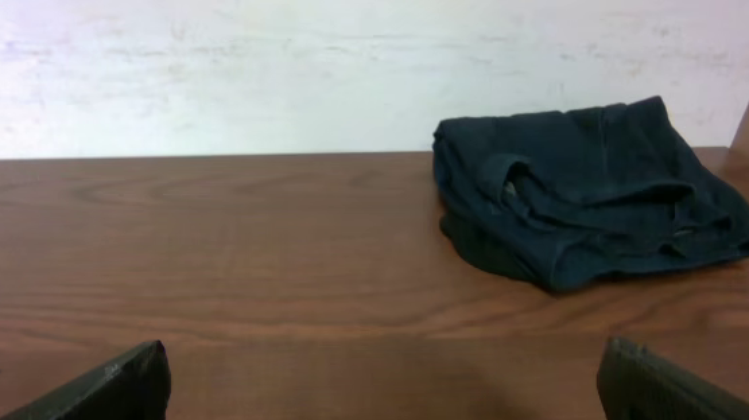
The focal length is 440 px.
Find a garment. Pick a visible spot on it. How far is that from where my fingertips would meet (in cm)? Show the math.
Where the fingertips would meet: at (379, 376), depth: about 9.5 cm
Garment: at (582, 197), depth: about 39.1 cm
Forward = object depth - fingertip depth = 39.1 - 9.5 = 29.6 cm
Right of the fingertips: about 18.2 cm
Down from the fingertips: about -5.2 cm
Total distance = sqrt(forward^2 + right^2 + down^2) = sqrt(29.6^2 + 18.2^2 + (-5.2)^2) = 35.1 cm
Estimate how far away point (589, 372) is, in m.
0.300
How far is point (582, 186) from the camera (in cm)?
42.1
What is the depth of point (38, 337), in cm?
32.5
